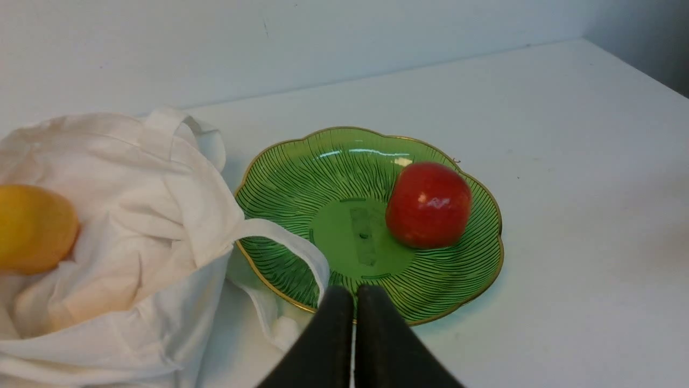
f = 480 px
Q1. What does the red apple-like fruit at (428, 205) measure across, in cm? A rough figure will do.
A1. ~7 centimetres

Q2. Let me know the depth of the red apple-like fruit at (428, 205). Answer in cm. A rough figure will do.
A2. ~41 centimetres

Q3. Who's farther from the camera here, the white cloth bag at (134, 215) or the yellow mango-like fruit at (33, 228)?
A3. the white cloth bag

